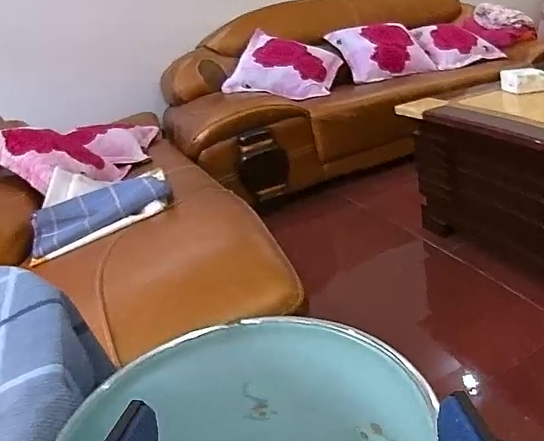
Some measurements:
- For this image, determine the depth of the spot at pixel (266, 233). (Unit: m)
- 0.98 metres
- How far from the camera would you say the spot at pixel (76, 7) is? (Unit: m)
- 2.29 metres
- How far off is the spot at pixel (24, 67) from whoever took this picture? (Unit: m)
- 2.27 metres
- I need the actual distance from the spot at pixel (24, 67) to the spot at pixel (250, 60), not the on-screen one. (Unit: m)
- 1.26 metres
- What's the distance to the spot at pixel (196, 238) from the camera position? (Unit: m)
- 0.99 metres
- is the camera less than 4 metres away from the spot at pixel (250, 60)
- Yes
